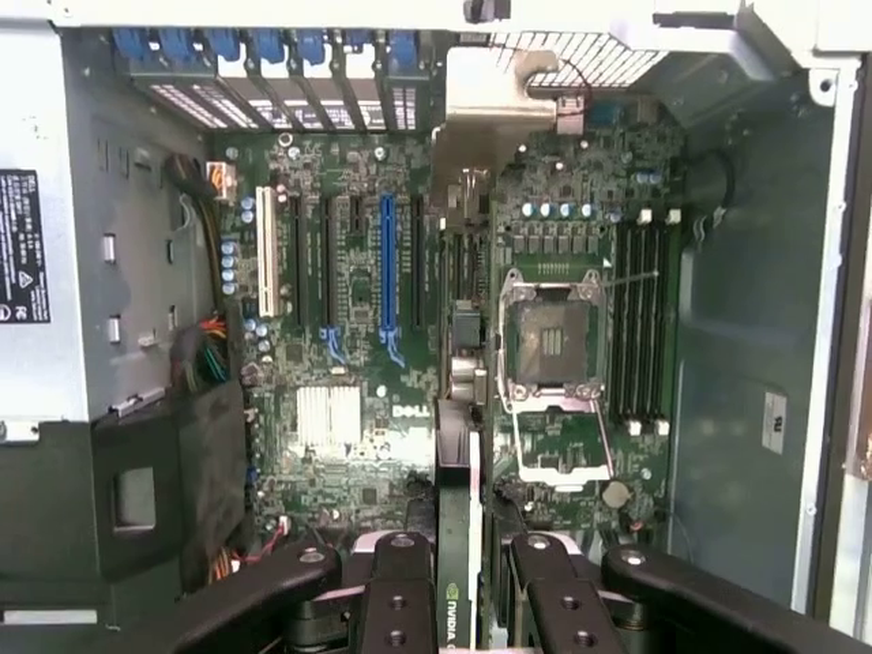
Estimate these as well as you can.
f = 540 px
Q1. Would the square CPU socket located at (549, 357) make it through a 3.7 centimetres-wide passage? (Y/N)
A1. N

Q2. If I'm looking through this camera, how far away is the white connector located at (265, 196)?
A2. about 35.3 centimetres

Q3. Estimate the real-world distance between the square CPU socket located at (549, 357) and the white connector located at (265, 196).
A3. about 22.3 centimetres

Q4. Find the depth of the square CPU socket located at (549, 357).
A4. about 38.2 centimetres

